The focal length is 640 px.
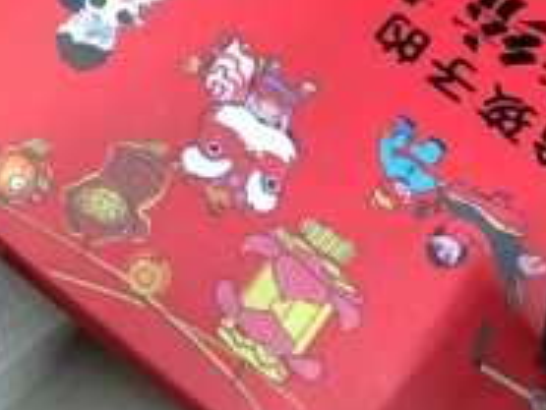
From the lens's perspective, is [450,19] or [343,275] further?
[450,19]

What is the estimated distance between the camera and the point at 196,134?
0.334 ft

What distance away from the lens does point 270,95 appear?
108 millimetres

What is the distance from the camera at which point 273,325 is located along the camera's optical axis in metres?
0.093

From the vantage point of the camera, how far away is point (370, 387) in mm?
93

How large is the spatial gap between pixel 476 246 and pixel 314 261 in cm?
2.7

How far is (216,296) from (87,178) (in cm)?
2.6

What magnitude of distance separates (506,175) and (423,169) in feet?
0.049

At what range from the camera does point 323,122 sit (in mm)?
108

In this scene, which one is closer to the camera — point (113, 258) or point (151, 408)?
point (113, 258)

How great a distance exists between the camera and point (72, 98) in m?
0.099

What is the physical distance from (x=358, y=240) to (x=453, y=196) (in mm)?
19

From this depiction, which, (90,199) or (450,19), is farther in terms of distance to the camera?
(450,19)

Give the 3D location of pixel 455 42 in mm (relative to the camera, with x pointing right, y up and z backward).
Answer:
(33, 30, -121)

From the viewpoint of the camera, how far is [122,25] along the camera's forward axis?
0.348 feet

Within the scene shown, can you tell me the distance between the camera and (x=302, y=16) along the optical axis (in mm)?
115

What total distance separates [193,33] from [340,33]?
0.026 m

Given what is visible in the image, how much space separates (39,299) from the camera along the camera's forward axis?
0.114 metres

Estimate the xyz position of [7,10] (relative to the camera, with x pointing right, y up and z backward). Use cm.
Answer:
(-4.4, 3.2, -10.2)

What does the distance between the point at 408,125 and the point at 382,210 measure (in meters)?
0.017

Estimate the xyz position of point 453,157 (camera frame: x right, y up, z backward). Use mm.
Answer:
(30, 8, -111)
